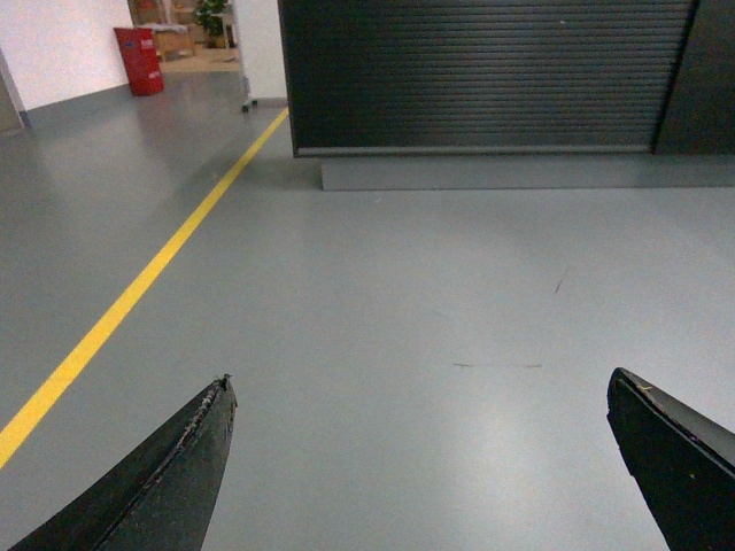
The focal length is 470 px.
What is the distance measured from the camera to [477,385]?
0.899m

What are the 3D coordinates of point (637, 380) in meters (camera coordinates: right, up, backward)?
(0.052, -0.019, -0.091)

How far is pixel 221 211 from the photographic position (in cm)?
166.3

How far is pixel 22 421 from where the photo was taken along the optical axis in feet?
2.729

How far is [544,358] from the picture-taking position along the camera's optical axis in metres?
0.958

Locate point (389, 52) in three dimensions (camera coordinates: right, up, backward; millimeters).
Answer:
(39, 771, -1523)

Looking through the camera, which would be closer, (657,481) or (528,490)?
(657,481)

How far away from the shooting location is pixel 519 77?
5.129ft

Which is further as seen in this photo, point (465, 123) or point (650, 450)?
point (465, 123)

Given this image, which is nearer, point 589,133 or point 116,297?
point 116,297

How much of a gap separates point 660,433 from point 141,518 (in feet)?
0.287

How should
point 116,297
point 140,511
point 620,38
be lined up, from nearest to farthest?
point 140,511
point 116,297
point 620,38

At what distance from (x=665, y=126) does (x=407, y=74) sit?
36.97 inches

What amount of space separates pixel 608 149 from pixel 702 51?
0.395 m

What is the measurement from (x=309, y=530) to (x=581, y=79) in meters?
1.603

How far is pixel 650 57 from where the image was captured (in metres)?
1.533

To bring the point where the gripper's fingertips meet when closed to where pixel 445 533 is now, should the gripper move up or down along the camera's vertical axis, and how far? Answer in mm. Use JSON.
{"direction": "down", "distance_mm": 334}

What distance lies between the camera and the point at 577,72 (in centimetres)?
155.6

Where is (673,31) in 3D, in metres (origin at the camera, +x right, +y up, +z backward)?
(0.962, 0.827, -1.494)

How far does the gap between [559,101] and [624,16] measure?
0.303 meters

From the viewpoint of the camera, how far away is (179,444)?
7.7cm

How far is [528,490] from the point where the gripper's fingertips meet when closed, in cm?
71.3

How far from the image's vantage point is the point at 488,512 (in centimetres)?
68.2

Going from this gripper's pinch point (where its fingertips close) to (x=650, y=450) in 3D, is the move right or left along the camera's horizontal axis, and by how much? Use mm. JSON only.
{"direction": "right", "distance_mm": 42}

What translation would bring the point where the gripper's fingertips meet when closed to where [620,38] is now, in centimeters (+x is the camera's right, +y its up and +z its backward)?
(78.7, 83.3, -140.3)

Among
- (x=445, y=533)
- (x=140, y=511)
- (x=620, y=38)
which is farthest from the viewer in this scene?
(x=620, y=38)

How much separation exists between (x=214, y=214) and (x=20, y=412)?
935mm
